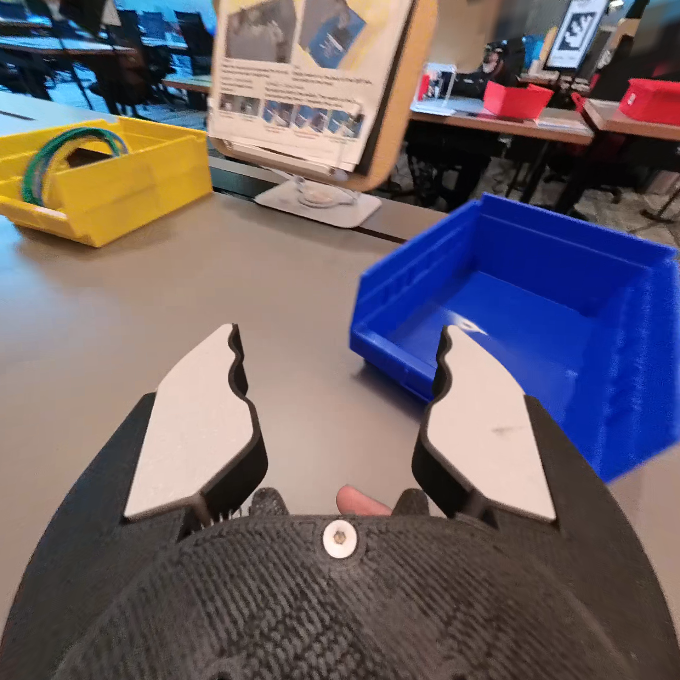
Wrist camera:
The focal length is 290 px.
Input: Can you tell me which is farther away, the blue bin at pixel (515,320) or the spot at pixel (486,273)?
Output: the spot at pixel (486,273)
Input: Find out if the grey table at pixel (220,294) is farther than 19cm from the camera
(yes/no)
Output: yes
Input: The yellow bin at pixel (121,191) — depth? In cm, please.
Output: 41.9cm
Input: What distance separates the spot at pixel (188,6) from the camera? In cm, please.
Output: 432.9cm
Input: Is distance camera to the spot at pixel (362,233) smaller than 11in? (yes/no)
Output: no
